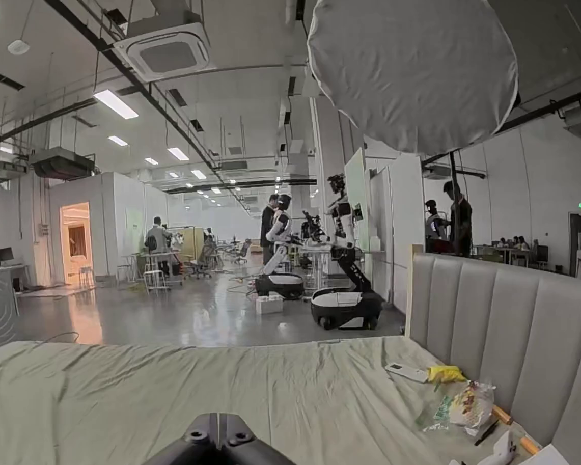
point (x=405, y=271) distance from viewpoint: 3.1 metres
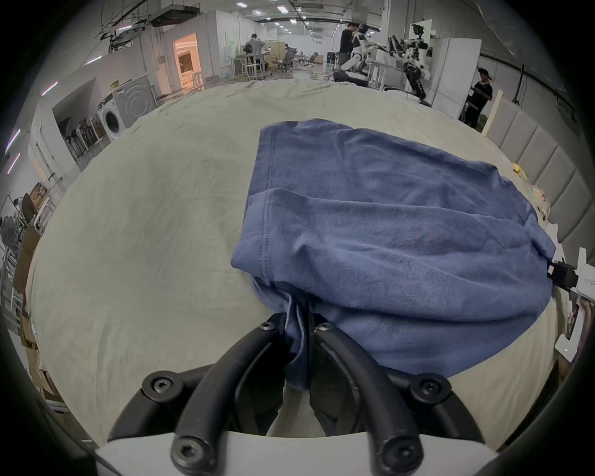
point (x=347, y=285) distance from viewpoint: 0.1 metres
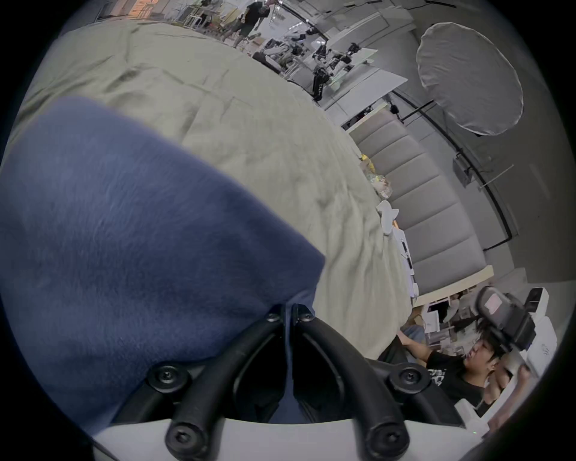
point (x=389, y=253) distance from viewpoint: 0.4 metres
